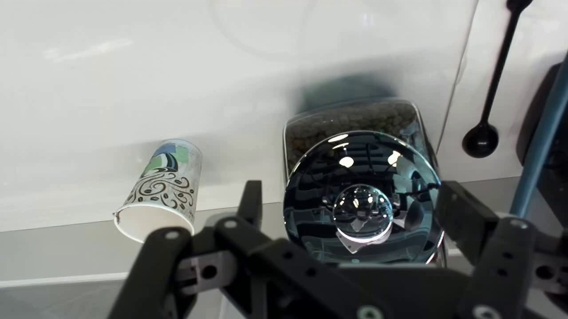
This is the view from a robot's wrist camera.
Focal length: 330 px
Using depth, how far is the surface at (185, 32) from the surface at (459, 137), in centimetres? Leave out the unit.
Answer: 33.8
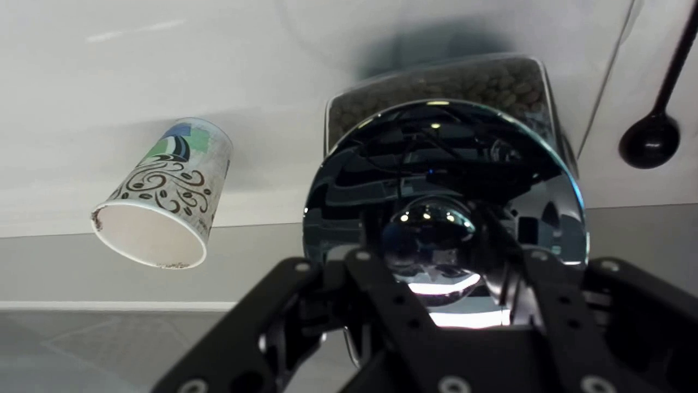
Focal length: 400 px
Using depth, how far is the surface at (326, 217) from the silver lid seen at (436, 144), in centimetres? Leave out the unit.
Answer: 6.2
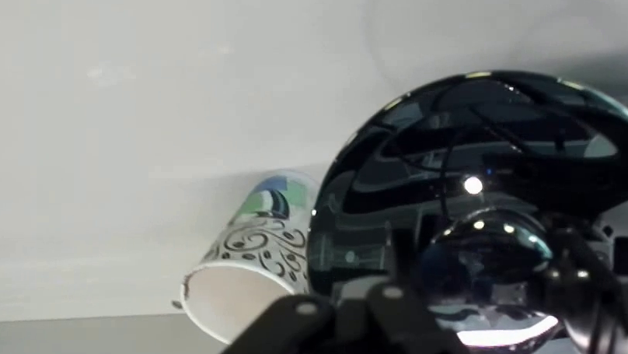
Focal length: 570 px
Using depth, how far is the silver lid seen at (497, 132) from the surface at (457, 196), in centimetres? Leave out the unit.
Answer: 2.3
